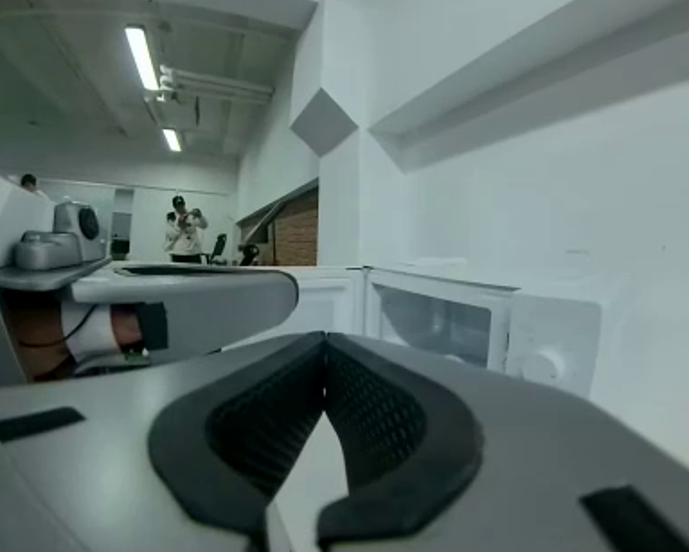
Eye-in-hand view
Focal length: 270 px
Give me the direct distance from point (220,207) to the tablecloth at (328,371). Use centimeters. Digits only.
not visible
